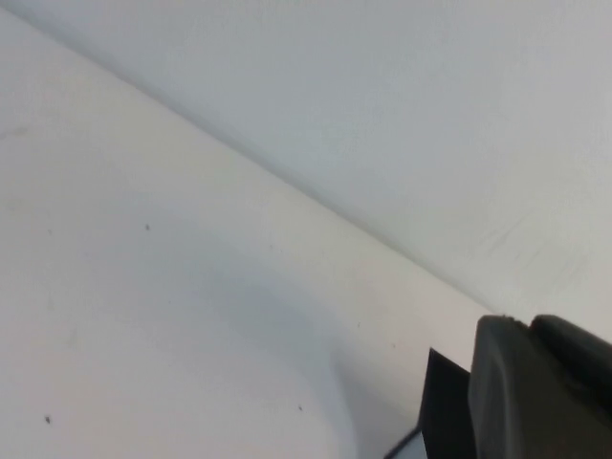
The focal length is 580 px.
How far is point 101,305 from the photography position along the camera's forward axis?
0.376 metres

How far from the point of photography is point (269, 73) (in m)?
0.711

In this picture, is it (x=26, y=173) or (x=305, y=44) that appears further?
(x=305, y=44)

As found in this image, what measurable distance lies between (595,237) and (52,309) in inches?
26.02

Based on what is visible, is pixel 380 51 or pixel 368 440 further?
pixel 380 51

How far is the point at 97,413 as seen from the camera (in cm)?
31.0

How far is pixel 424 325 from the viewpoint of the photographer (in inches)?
24.56

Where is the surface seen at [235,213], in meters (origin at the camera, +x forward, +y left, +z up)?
(0.588, 0.068, 0.024)

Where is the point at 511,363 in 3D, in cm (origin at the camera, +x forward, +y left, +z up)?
(8.8, -3.2, -1.9)

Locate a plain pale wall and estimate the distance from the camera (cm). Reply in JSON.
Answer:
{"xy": [403, 105], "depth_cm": 70.9}

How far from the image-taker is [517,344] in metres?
0.095

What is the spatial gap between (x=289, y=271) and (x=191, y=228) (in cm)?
10.3

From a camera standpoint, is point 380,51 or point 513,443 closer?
point 513,443

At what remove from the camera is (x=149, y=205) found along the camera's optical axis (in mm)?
507

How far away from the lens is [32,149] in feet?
1.557

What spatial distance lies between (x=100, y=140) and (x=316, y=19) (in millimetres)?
286

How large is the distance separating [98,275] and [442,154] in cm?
48.0

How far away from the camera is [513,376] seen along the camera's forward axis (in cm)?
8.4
